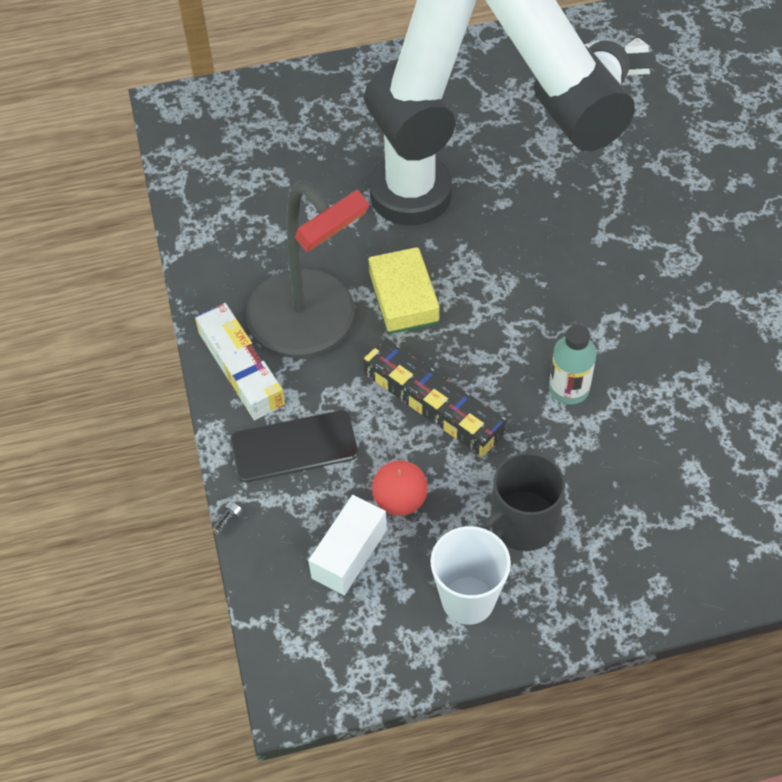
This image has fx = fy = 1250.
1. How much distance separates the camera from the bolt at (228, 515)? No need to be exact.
Approximately 1.5 m
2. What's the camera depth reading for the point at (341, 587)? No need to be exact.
Approximately 1.5 m
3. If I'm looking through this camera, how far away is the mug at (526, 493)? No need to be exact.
Approximately 1.6 m
